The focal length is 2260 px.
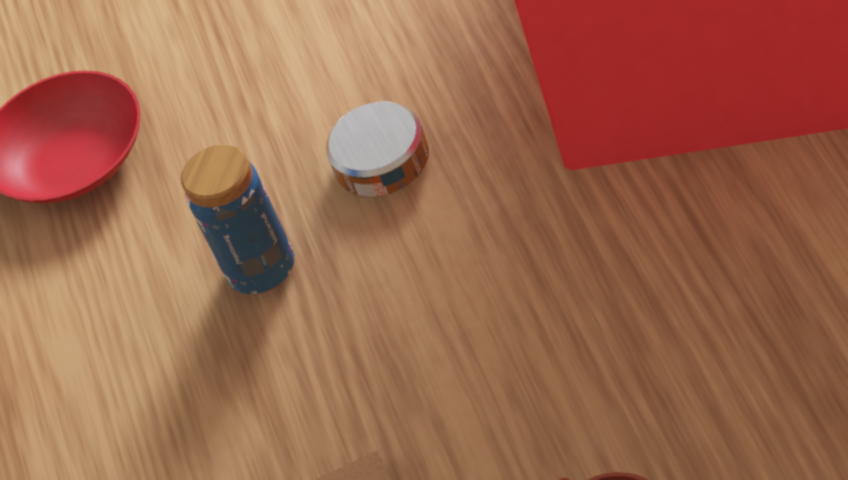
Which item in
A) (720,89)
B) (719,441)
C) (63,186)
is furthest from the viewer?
(63,186)

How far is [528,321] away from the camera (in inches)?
71.30

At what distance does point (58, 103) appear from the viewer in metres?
2.081

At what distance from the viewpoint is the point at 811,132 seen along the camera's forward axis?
6.104 feet

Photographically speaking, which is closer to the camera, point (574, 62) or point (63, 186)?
point (574, 62)

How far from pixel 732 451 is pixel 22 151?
745mm

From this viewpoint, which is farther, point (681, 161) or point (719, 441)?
point (681, 161)

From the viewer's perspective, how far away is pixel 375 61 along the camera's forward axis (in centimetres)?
204.0

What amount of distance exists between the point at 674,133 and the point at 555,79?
0.119 m

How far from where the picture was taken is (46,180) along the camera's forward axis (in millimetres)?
2041

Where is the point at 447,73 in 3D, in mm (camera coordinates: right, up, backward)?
(21, 148, -2008)

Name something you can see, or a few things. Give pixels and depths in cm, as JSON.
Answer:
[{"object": "jar", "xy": [237, 219], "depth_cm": 182.1}, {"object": "can", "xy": [377, 149], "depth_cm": 192.2}]

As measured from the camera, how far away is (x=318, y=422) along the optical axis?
5.901ft

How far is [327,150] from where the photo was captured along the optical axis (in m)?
1.939

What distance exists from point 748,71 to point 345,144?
0.354 meters

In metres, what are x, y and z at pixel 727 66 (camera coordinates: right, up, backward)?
(0.242, 0.138, -1.802)

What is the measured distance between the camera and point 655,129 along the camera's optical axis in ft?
6.103

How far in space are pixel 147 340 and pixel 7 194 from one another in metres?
0.208
